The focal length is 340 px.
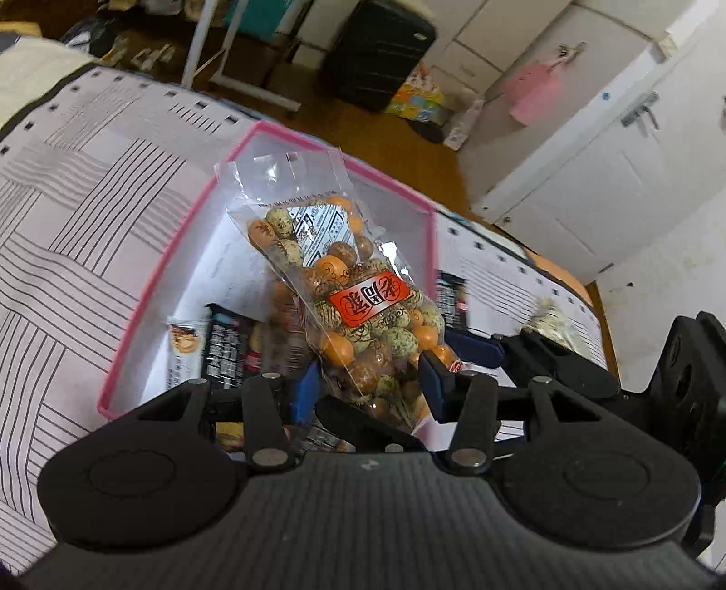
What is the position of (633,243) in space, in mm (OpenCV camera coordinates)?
(1455, -217, 1432)

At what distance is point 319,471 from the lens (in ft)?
0.19

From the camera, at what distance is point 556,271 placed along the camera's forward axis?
2.216 ft

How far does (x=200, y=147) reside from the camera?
0.36 metres

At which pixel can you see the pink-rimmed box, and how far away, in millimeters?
(136, 318), 162 millimeters

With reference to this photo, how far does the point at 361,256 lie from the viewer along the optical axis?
174 millimetres

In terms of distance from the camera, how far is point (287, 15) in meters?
1.09

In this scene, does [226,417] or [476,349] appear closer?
[226,417]

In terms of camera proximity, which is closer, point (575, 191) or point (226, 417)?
point (226, 417)

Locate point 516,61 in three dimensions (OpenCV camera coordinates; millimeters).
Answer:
(768, -1140, 1356)

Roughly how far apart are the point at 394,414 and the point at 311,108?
1.37m

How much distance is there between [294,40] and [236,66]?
1.026ft

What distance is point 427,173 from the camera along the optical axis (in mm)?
1439

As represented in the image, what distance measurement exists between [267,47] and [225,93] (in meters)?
0.28

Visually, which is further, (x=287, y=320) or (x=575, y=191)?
(x=575, y=191)

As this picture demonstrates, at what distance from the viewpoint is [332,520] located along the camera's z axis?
45 mm

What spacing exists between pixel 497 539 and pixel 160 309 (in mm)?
244

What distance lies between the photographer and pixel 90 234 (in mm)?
239
